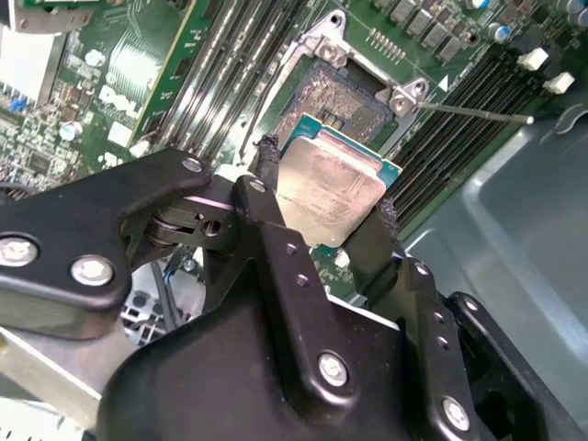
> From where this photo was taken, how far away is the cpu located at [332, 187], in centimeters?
About 14.2 cm from the camera.
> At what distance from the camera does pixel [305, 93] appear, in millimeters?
About 192 mm.
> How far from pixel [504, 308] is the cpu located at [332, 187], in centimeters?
Around 9.7 cm, point to point.
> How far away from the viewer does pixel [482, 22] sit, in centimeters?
Looks like 17.4 cm.
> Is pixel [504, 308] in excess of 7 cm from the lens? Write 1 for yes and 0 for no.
1
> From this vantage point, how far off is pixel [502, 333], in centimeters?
Somewhere near 10.6 cm.
